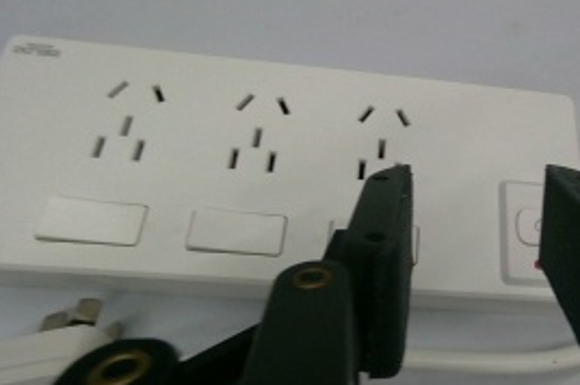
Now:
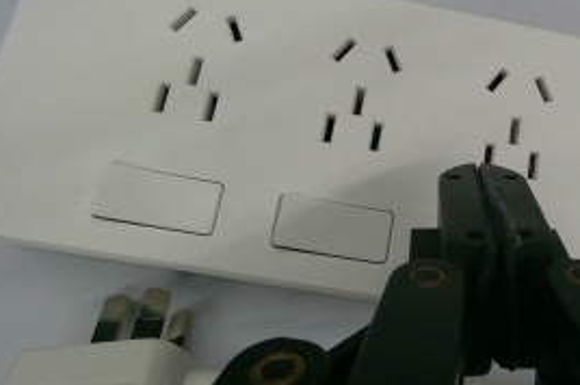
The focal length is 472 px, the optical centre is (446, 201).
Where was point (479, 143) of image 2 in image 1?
[354, 160]
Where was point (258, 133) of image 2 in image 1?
[176, 166]
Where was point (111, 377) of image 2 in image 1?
[44, 353]
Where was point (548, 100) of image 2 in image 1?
[408, 125]
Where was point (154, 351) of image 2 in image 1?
[83, 333]
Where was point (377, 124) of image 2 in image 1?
[272, 153]
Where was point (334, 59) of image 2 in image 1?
[237, 109]
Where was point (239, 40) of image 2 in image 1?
[162, 101]
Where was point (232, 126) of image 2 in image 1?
[156, 163]
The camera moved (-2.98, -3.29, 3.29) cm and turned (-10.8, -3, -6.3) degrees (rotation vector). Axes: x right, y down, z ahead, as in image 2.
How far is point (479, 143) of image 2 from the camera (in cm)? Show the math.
Match in image 1: (354, 160)
Lens distortion: small
With the camera's turn undone = (354, 160) rotated by (10.8, 3, 6.3) degrees = (387, 60)
Disparity in x = 387 - 479 = -92 px
Pixels from centre = 387 - 446 = -59 px
Depth = (focal length * move right - pixels from centre * move ahead) / disparity = (472 * (-2.98) - (-59) * 3.29) / (-92) = (-1406.56 - (-194.11)) / (-92) = -1212.45 / (-92) = 13.2 cm
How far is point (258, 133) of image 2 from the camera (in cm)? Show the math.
Match in image 1: (176, 166)
Lens distortion: small
With the camera's turn undone = (176, 166) rotated by (10.8, 3, 6.3) degrees = (209, 48)
Disparity in y = 48 - 133 = -85 px
Pixels from centre = 48 - 201 = -153 px
Depth = (focal length * move down - pixels from centre * move ahead) / disparity = (472 * (-3.29) - (-153) * 3.29) / (-85) = (-1552.88 - (-503.37)) / (-85) = -1049.51 / (-85) = 12.3 cm
